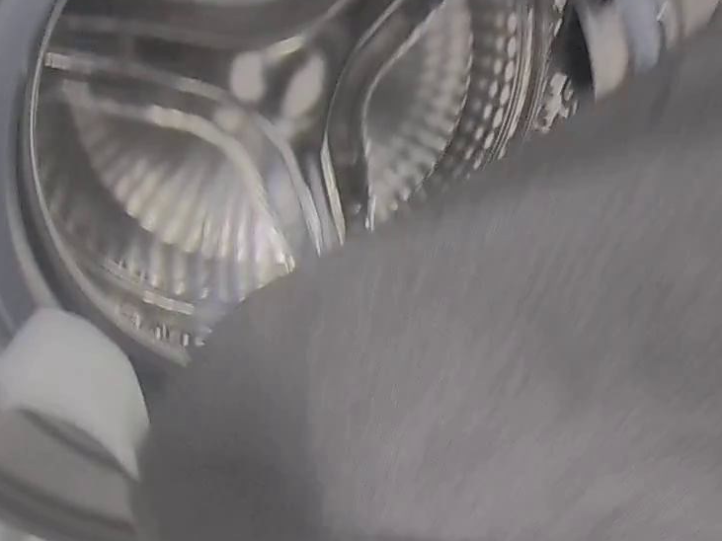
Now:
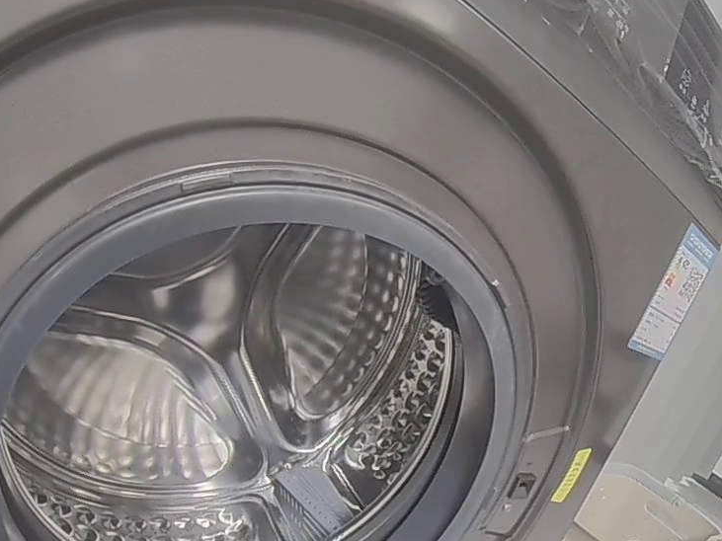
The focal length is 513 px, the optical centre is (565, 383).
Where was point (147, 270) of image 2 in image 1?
[232, 33]
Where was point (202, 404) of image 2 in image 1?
[270, 207]
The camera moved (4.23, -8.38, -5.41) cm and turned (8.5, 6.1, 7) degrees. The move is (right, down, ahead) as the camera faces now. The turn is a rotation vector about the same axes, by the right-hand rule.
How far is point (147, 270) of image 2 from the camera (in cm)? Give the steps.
Match in image 1: (232, 33)
Lens distortion: too large to triangulate
Depth by eye ~ 36.5 cm
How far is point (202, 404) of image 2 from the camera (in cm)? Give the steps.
Match in image 1: (270, 207)
Lens distortion: too large to triangulate
Depth by eye ~ 46.4 cm
